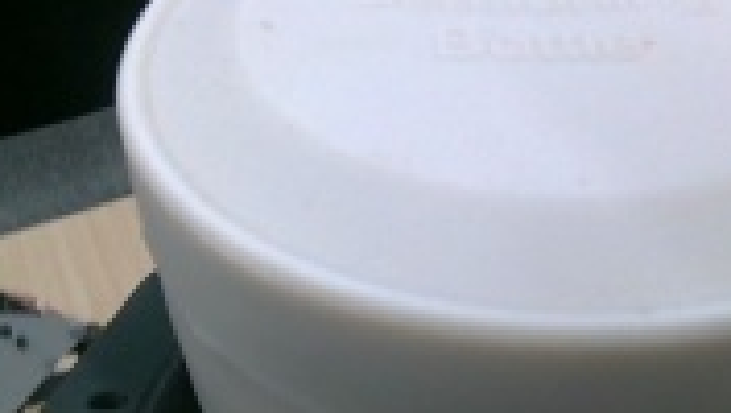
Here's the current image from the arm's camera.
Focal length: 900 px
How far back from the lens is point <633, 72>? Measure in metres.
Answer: 0.061 m
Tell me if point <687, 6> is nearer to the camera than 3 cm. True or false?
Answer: false
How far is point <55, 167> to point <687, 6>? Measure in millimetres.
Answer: 1642 mm
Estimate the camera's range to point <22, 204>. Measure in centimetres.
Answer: 153.5 cm
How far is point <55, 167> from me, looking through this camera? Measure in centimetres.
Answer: 160.8 cm
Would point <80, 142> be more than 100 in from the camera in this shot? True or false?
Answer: false
